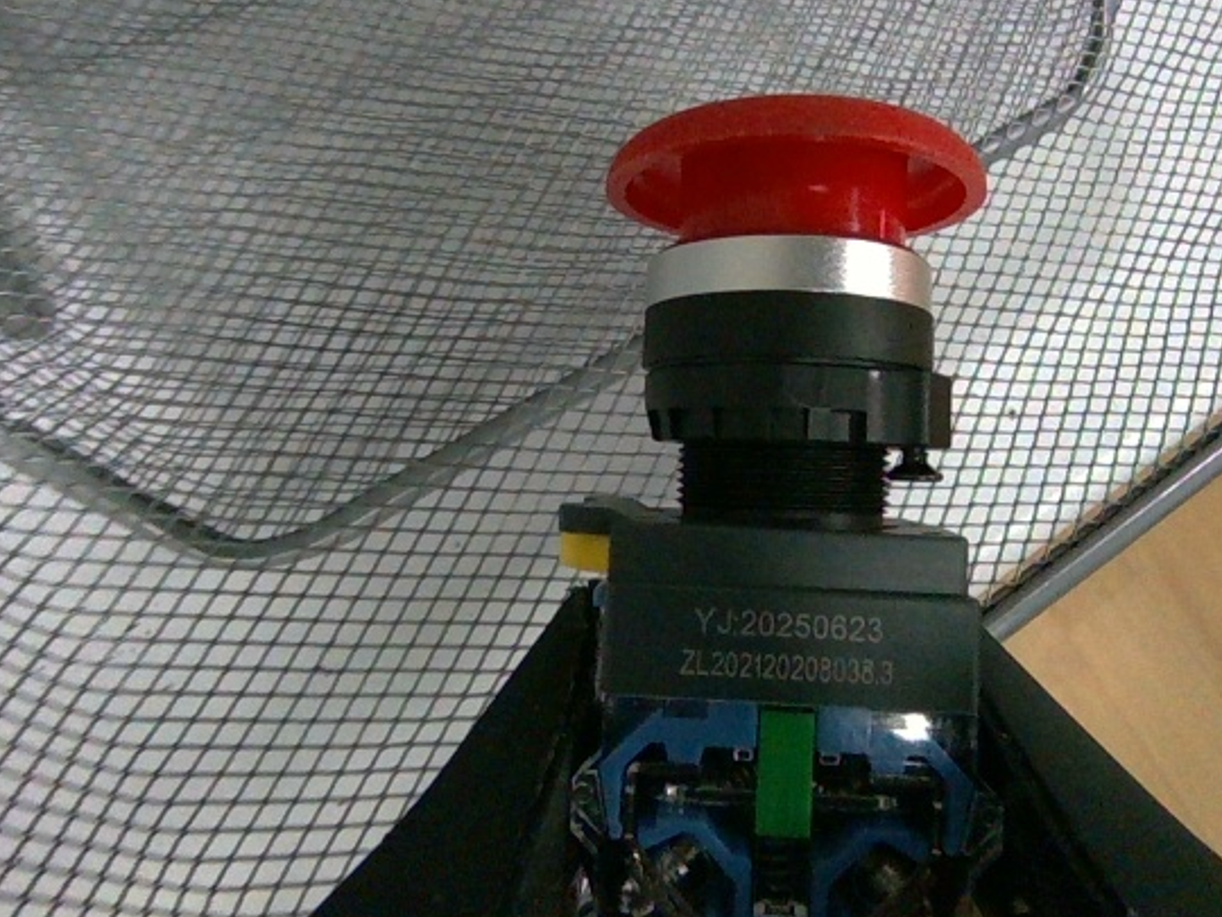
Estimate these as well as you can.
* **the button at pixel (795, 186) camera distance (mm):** 80
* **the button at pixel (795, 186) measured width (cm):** 1.2
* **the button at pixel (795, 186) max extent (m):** 0.033
